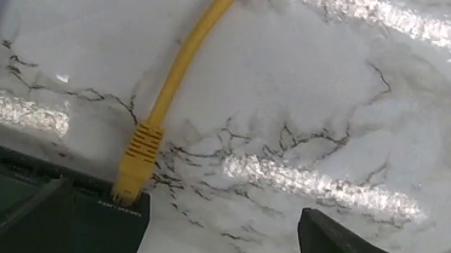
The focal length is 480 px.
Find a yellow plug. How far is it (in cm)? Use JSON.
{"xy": [138, 164], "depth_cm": 18.9}
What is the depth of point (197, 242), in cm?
22.2
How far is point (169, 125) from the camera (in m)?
0.20
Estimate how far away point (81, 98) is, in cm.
19.4
